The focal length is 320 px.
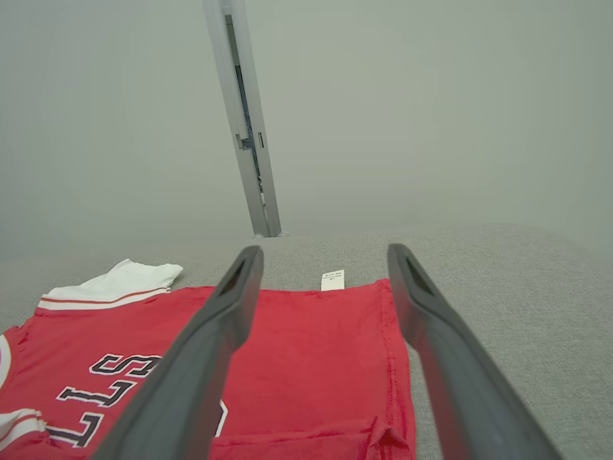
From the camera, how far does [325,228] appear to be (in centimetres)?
82.6

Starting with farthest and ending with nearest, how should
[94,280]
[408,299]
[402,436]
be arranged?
[94,280]
[402,436]
[408,299]

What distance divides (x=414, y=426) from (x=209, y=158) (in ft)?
2.342

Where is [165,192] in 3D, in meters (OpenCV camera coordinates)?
(-0.367, -0.097, 0.829)

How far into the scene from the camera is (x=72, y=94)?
743 millimetres

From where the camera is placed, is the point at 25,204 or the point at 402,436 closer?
the point at 402,436

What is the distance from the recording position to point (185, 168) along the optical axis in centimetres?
79.5

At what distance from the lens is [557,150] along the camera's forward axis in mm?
688

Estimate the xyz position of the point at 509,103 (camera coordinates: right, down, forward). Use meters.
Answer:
(0.437, -0.273, 0.658)

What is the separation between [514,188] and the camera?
73.3 cm

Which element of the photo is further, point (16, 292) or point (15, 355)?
point (16, 292)

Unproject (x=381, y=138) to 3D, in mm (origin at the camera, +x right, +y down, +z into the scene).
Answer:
(173, -208, 715)

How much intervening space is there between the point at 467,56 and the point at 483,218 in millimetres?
374

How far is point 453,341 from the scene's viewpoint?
70 millimetres

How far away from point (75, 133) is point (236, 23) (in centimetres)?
48.8

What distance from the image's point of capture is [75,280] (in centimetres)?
46.0

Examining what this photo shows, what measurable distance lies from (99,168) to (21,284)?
434mm

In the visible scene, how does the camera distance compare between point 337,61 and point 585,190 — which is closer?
point 337,61

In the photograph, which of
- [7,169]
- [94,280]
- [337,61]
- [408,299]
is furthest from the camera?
[7,169]

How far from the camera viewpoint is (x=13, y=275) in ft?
1.697

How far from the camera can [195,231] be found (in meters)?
0.870

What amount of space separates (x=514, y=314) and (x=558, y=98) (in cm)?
60.2

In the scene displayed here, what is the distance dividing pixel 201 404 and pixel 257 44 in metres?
0.736
